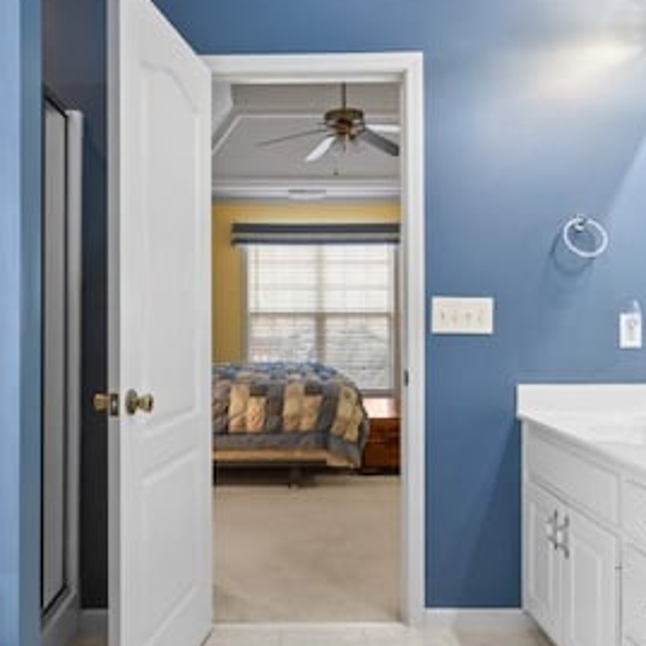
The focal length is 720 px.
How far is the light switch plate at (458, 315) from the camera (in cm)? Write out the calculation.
Endpoints: (430, 315), (494, 316)
Real size ≈ 24.2 cm
Size in the image = √((494 - 430)² + (316 - 315)²) = 64 px
Depth = focal length × real size / size in the image = 720 × 24.2 / 64 = 272.2 cm
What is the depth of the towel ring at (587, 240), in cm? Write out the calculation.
Endpoints: (559, 237), (609, 237)
Real size ≈ 18.9 cm
Size in the image = 609 - 559 = 50 px
Depth = focal length × real size / size in the image = 720 × 18.9 / 50 = 272.2 cm
